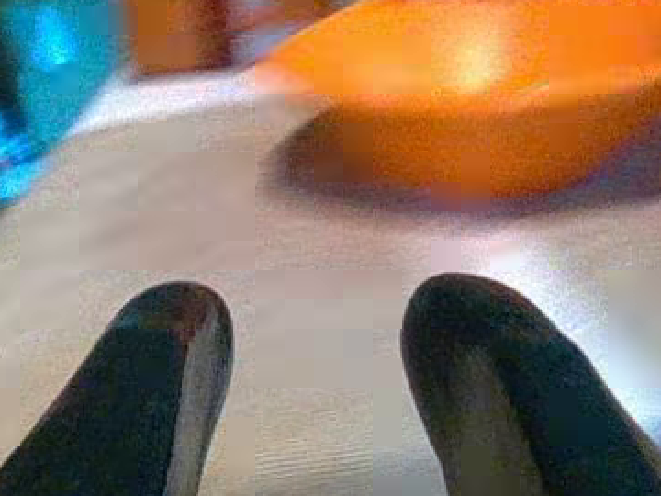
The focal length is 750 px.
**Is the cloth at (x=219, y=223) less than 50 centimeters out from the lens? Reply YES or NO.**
YES.

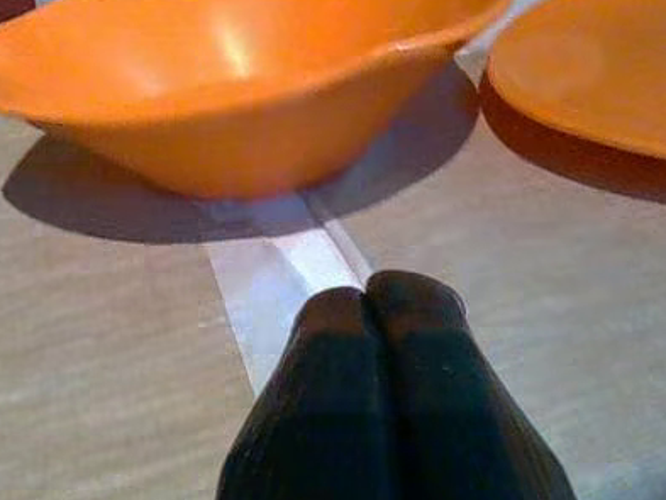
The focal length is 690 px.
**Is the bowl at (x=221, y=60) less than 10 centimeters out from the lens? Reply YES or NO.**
NO.

